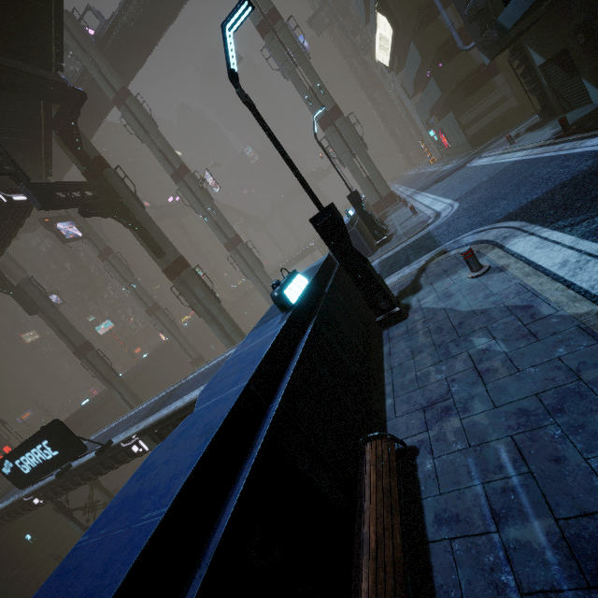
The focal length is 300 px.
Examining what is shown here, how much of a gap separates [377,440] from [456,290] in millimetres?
4151

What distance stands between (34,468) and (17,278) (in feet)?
131

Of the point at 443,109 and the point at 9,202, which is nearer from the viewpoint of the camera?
the point at 9,202

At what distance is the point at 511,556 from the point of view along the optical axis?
7.48ft

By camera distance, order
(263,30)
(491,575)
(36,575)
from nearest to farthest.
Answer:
(491,575), (263,30), (36,575)

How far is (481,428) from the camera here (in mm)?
3324

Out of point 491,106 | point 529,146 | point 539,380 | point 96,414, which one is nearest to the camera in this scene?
point 539,380

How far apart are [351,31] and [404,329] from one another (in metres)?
58.2

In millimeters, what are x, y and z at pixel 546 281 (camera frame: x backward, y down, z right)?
(-4711, -272, 3894)

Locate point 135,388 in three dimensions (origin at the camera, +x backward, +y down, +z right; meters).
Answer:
(-45.00, 13.43, -24.54)

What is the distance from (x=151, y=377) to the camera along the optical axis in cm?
4788

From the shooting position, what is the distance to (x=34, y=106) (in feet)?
64.3

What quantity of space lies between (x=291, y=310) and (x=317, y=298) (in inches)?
46.9

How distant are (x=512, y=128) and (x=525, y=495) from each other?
26.3m

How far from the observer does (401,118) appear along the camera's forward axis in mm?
60406

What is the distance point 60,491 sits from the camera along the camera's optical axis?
67.7 ft

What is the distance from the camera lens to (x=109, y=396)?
4219cm

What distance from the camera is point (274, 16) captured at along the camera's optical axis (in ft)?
81.7

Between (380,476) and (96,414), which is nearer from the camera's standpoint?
(380,476)

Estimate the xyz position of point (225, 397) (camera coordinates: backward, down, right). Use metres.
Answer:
(-3.13, 1.03, -0.77)

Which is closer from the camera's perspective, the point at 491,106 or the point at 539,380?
the point at 539,380

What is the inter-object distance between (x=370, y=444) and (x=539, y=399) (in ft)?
6.15

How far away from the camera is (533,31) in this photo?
12.7 m
